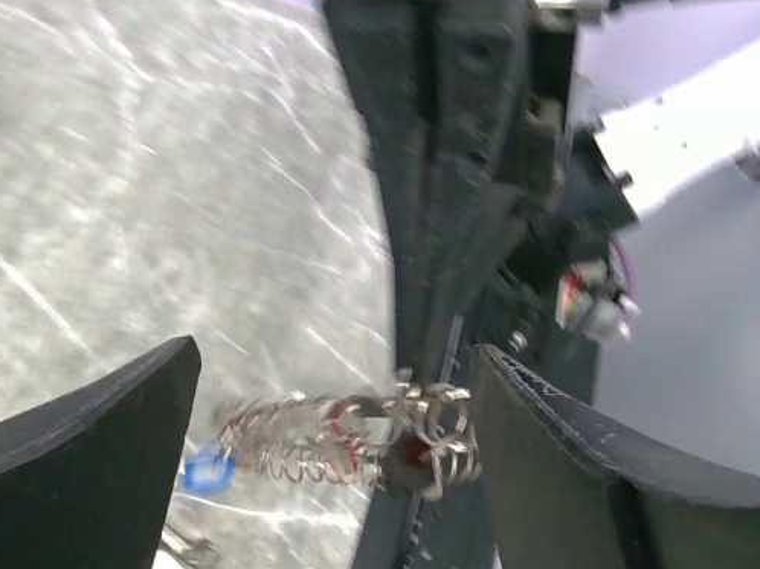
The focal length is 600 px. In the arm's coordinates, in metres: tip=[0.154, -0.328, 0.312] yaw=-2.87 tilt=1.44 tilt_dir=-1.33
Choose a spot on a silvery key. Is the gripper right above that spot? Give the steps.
Silvery key: at (179, 568)
Going straight down, the gripper lands at: (257, 538)
Error right in the image: about -0.048 m
Error up in the image: about -0.021 m
Image right, in the arm's axes = (cos(yaw), sin(yaw)) = (cos(-2.87), sin(-2.87)) = (-0.963, -0.268)
Image up, in the arm's axes = (-sin(yaw), cos(yaw)) = (0.268, -0.963)
Move = error right * image right + error up * image up = -0.048 * (-0.963, -0.268) + (-0.021) * (0.268, -0.963) = (0.041, 0.033) m
New position = tip + move = (0.154, -0.328) + (0.041, 0.033) = (0.195, -0.295) m
Length of the move = sqrt(0.041^2 + 0.033^2) = 0.053 m
Lined up (within 0.02 m)? 0.053 >= 0.02, so no
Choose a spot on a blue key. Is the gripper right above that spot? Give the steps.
Blue key: at (208, 470)
Going straight down, the gripper lands at: (257, 538)
Error right in the image: about -0.038 m
Error up in the image: about 0.042 m
Image right, in the arm's axes = (cos(yaw), sin(yaw)) = (cos(-2.87), sin(-2.87)) = (-0.963, -0.268)
Image up, in the arm's axes = (-sin(yaw), cos(yaw)) = (0.268, -0.963)
Move = error right * image right + error up * image up = -0.038 * (-0.963, -0.268) + 0.042 * (0.268, -0.963) = (0.048, -0.030) m
New position = tip + move = (0.154, -0.328) + (0.048, -0.030) = (0.202, -0.358) m
Length of the move = sqrt(0.048^2 + (-0.030)^2) = 0.057 m
Lined up (within 0.02 m)? 0.057 >= 0.02, so no
